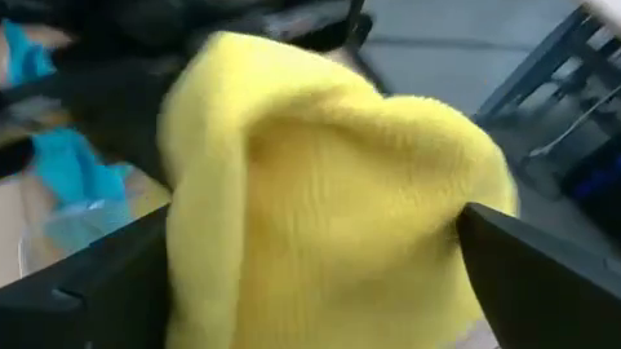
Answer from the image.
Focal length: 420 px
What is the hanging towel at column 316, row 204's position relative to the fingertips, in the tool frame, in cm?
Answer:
left by 0.5 centimeters, then up by 1.0 centimeters, then back by 1.4 centimeters
